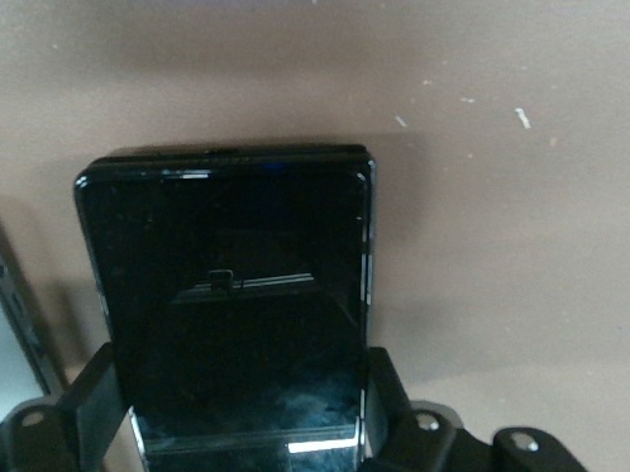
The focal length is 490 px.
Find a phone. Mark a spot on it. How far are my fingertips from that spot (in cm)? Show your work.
Where the fingertips would meet: at (249, 365), depth ≈ 16.4 cm
Phone: at (232, 253), depth ≈ 12.3 cm
Ahead = object depth - fingertip depth = 12.3 - 16.4 = -4.1 cm
Right of the fingertips ≈ -0.2 cm
Down from the fingertips ≈ -4.3 cm
Total distance = √(ahead² + right² + down²) = √((-4.1)² + (-0.2)² + (-4.3)²) = 5.9 cm
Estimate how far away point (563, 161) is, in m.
0.125
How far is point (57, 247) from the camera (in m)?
0.141
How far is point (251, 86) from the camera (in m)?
0.120
